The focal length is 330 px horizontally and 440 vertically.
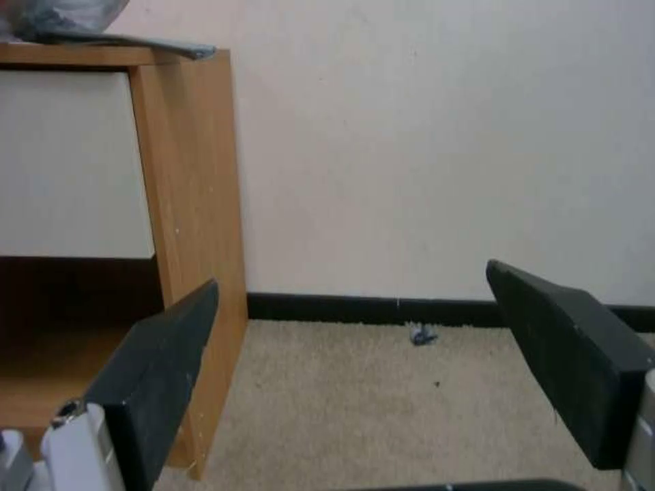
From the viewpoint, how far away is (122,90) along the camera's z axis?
1.060 ft

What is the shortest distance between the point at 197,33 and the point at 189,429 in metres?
0.517

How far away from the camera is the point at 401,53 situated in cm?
62.7

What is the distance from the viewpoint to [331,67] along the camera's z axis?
633 millimetres

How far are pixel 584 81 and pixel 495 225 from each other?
0.869ft

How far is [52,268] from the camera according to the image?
2.288ft

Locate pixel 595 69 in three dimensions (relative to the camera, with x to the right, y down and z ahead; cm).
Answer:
(52.2, -26.1, 64.4)

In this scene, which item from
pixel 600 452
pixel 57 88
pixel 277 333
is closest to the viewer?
pixel 600 452

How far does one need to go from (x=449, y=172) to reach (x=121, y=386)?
71.4 cm

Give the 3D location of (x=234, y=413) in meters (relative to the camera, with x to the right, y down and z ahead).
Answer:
(-0.176, 0.233, 0.615)

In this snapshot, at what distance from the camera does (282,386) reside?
0.673 metres

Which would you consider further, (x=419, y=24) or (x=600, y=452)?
(x=419, y=24)

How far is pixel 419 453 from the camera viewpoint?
0.583 metres

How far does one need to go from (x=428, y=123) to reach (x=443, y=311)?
35.4 centimetres

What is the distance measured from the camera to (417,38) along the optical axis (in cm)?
61.9

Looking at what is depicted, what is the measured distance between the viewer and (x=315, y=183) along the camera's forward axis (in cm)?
70.7

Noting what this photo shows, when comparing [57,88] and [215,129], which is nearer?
[57,88]

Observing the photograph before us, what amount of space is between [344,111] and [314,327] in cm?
39.1

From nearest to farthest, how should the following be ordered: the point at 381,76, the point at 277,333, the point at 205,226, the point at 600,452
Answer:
the point at 600,452
the point at 205,226
the point at 381,76
the point at 277,333

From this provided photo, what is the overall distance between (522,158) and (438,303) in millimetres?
306

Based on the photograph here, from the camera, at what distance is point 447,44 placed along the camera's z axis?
0.623m

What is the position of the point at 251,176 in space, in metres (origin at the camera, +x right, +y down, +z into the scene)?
(-0.163, -0.111, 0.699)

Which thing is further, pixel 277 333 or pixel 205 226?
pixel 277 333
